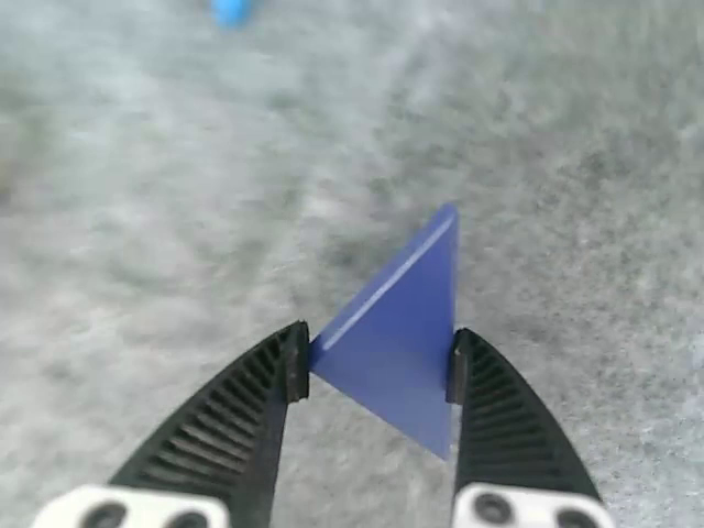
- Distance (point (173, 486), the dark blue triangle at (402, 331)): 0.062 m
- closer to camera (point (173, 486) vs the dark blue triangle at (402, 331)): point (173, 486)
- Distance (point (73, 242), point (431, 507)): 0.147 m
